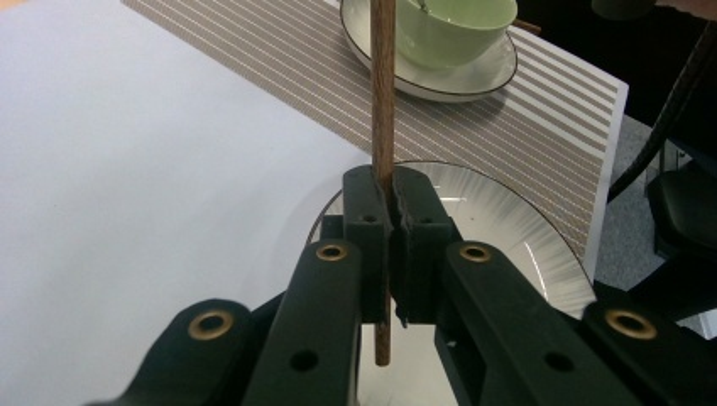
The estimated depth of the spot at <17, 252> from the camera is 20.3 centimetres.
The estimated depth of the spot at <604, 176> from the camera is 34.6 centimetres.
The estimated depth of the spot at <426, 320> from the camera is 8.8 centimetres.
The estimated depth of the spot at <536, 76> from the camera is 40.4 centimetres.
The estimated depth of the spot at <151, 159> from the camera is 25.0 centimetres.
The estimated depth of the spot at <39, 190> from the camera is 22.3 centimetres.
